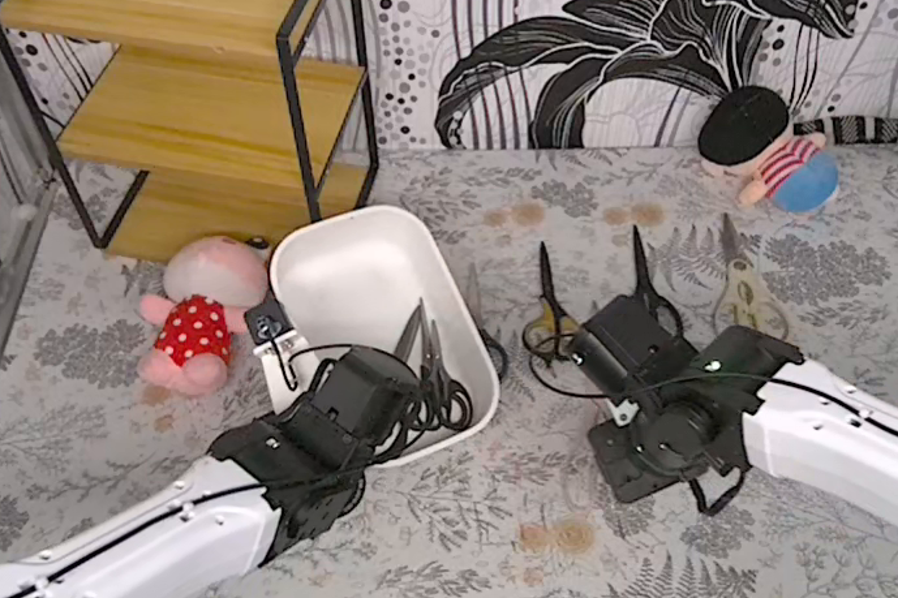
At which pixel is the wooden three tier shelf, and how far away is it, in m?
(181, 80), 1.068 m
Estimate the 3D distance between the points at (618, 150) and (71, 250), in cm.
69.7
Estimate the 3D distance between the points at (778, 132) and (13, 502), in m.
0.953
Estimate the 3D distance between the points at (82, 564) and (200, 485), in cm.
9.6
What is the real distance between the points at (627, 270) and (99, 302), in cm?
61.3
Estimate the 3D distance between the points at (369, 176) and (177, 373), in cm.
36.3
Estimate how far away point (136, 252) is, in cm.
112.0
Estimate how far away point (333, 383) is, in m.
0.668
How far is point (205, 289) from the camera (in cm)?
101.1
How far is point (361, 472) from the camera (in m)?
0.682
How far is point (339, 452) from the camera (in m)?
0.656
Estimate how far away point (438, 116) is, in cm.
123.7
